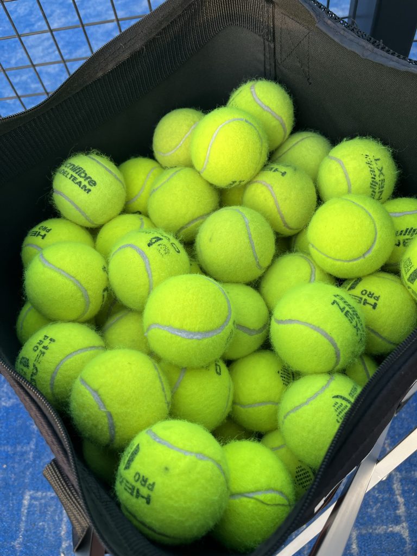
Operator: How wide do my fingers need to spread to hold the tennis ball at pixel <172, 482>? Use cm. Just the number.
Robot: 6.6
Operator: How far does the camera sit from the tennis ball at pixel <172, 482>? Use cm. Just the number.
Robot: 39.0
